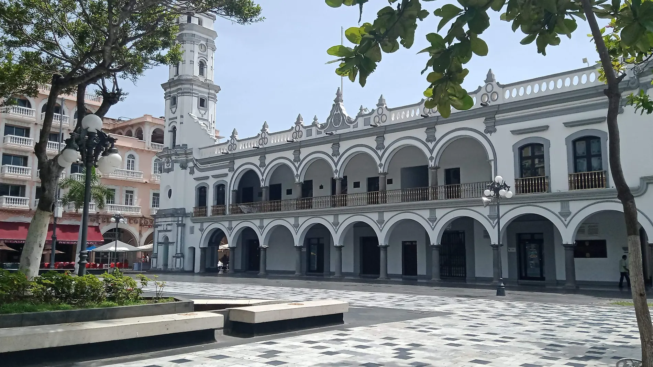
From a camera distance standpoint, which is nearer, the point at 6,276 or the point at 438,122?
the point at 6,276

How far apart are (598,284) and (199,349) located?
58.4ft

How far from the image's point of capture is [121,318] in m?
6.87

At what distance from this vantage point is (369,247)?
27.4 metres

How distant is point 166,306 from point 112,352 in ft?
3.70

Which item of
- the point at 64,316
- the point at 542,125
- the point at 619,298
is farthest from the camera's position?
the point at 542,125

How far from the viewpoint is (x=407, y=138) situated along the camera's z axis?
2372cm

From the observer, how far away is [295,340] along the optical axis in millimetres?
7738

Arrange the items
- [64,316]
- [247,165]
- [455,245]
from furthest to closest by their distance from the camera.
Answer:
[247,165] > [455,245] > [64,316]

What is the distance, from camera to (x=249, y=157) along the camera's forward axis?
30594mm

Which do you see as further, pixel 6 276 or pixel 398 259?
pixel 398 259

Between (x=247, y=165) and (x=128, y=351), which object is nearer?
(x=128, y=351)

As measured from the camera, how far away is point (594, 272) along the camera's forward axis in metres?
20.5

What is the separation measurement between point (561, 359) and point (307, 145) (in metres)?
21.8

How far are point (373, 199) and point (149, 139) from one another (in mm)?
23090

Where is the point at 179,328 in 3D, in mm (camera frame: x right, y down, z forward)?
(-1878, 1856, 6941)

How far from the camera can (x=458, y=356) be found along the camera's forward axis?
672 centimetres

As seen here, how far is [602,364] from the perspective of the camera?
20.9 ft

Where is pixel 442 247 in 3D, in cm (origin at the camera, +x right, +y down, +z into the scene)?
(524, 290, 2453)

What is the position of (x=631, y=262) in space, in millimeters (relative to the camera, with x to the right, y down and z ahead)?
(2607, 675, 4637)

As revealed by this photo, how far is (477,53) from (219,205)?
2907 centimetres

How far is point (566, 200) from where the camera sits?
19188 millimetres

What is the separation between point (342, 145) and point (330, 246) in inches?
230
